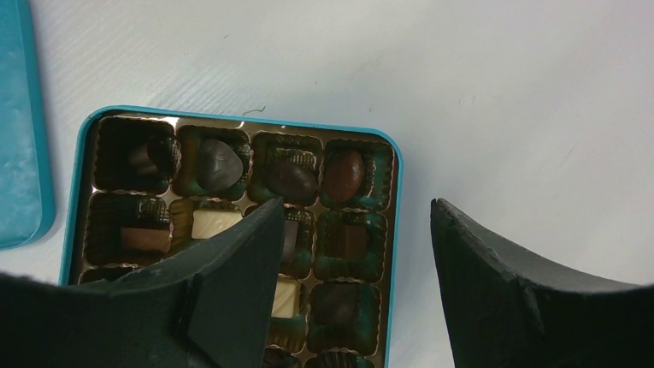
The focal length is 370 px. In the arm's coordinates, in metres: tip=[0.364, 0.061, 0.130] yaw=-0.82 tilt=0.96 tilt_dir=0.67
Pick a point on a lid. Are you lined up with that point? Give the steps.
Lid: at (26, 190)
Spot straight below the gripper: (343, 200)
Error right in the image: about -0.212 m
Error up in the image: about 0.006 m
Image right, in the arm's axes = (cos(yaw), sin(yaw)) = (cos(-0.82), sin(-0.82)) = (0.682, -0.731)
Image up, in the arm's axes = (-sin(yaw), cos(yaw)) = (0.731, 0.682)
Move = error right * image right + error up * image up = -0.212 * (0.682, -0.731) + 0.006 * (0.731, 0.682) = (-0.140, 0.159) m
Goal = tip + move = (0.364, 0.061) + (-0.140, 0.159) = (0.224, 0.220) m
Distance to move = sqrt((-0.140)^2 + 0.159^2) = 0.212 m
Lined up (within 0.02 m)? 0.212 >= 0.02, so no
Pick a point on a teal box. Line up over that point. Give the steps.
Teal box: at (137, 192)
Spot straight below the gripper: (343, 200)
Error right in the image: about -0.118 m
Error up in the image: about 0.005 m
Image right, in the arm's axes = (cos(yaw), sin(yaw)) = (cos(-0.82), sin(-0.82)) = (0.682, -0.731)
Image up, in the arm's axes = (-sin(yaw), cos(yaw)) = (0.731, 0.682)
Move = error right * image right + error up * image up = -0.118 * (0.682, -0.731) + 0.005 * (0.731, 0.682) = (-0.077, 0.090) m
Goal = tip + move = (0.364, 0.061) + (-0.077, 0.090) = (0.287, 0.151) m
Distance to move = sqrt((-0.077)^2 + 0.090^2) = 0.118 m
Lined up to begin with (within 0.02 m)? 0.118 >= 0.02, so no
